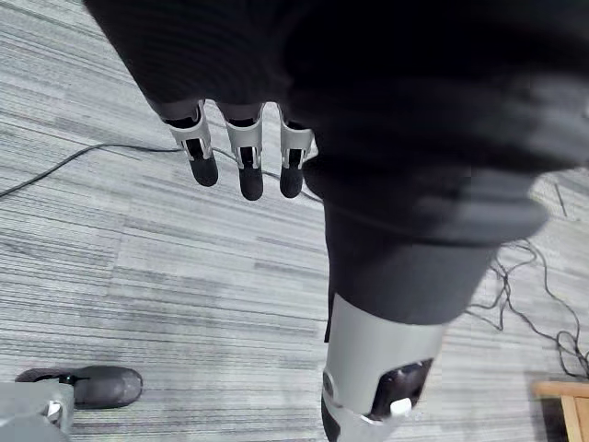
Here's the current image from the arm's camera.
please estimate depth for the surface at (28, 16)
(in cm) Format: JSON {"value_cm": 61.2}
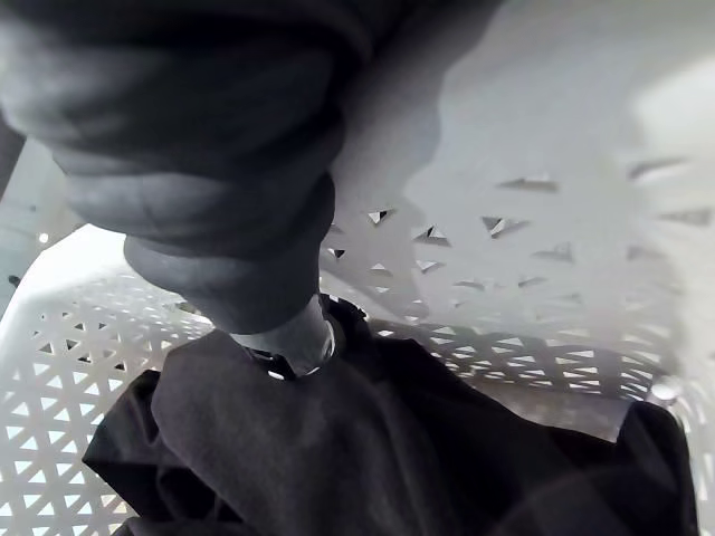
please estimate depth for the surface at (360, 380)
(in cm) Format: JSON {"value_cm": 10.8}
